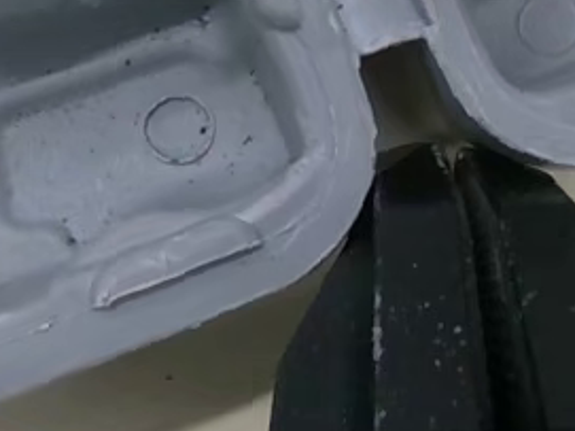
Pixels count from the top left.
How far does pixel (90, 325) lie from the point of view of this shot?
0.079 m
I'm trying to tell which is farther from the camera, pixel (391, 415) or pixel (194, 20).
pixel (194, 20)
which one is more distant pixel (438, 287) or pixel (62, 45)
pixel (62, 45)
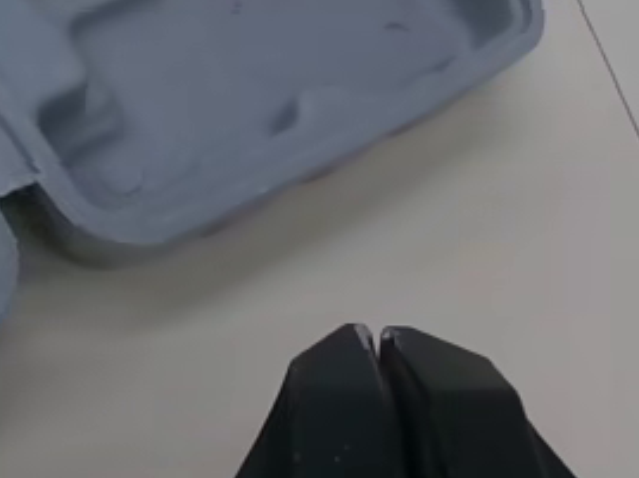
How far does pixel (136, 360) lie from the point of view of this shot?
0.160 m
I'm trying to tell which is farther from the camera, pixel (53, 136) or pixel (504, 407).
pixel (53, 136)
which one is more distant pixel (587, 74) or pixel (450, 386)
pixel (587, 74)
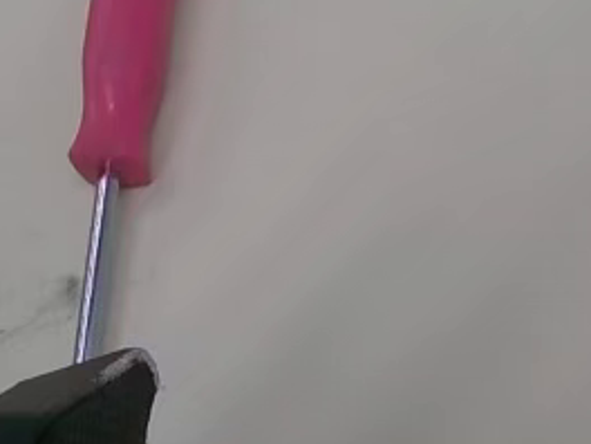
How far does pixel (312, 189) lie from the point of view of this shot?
0.223 m
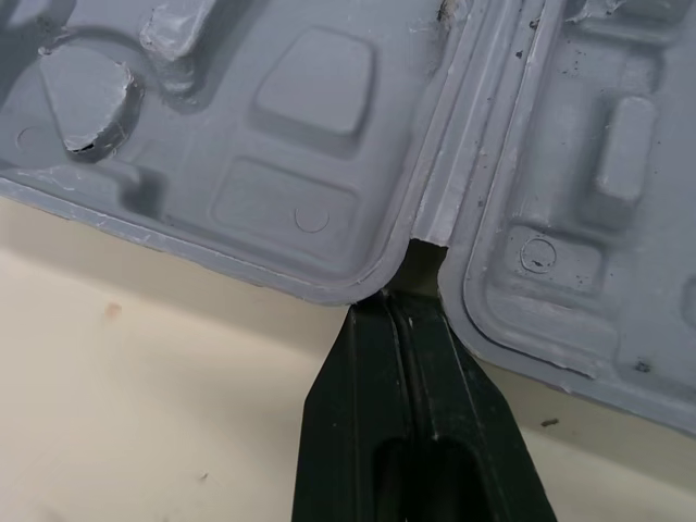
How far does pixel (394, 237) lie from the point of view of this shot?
0.084 m
